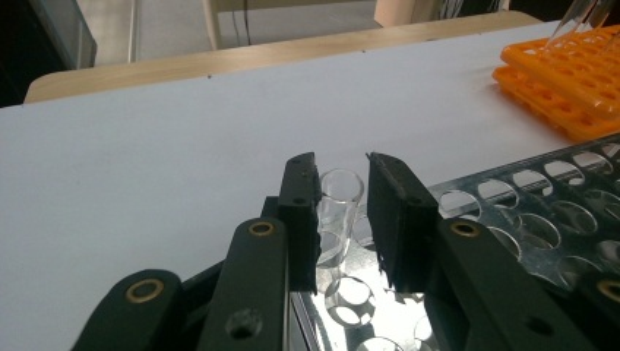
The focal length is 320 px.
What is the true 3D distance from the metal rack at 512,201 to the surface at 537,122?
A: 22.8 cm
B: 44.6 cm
A
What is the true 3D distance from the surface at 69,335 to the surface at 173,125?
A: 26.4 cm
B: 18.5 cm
B
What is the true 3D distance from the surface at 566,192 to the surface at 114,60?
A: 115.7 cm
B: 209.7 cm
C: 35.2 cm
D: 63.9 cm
B
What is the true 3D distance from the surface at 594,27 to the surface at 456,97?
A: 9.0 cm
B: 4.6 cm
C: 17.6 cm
C
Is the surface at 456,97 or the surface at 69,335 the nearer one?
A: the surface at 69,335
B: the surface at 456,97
A
